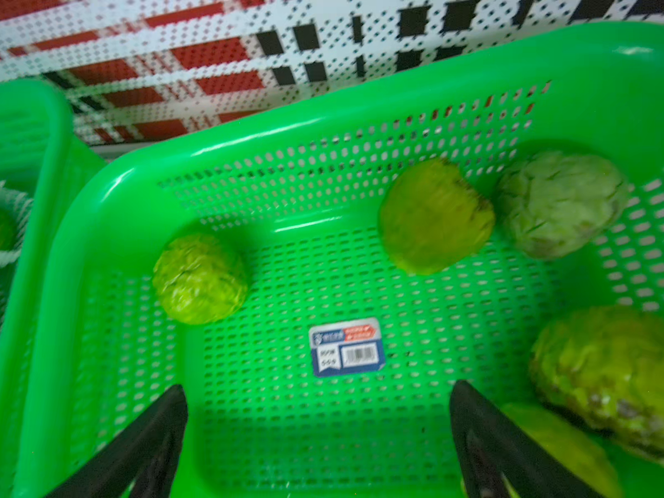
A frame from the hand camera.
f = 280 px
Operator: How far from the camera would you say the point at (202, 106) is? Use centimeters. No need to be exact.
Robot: Roughly 29 cm
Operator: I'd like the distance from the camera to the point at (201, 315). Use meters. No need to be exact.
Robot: Roughly 0.20 m
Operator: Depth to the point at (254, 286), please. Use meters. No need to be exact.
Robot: Roughly 0.24 m
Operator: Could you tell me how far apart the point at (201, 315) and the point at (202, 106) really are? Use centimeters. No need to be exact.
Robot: Roughly 21 cm
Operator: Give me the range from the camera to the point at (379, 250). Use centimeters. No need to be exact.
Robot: Roughly 23 cm
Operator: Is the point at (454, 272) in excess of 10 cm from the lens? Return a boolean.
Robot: True
